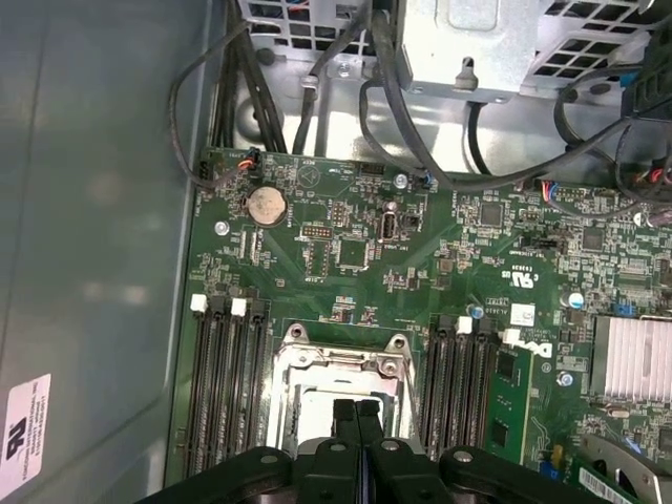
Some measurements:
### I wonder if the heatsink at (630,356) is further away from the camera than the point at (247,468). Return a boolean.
True

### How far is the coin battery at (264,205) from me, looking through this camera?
About 0.221 m.

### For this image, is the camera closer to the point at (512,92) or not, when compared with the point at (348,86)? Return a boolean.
True

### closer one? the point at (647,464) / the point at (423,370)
The point at (647,464).

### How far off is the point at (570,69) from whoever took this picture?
About 0.228 m.

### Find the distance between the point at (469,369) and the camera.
About 0.221 m.

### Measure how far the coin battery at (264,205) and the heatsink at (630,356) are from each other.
About 0.209 m.

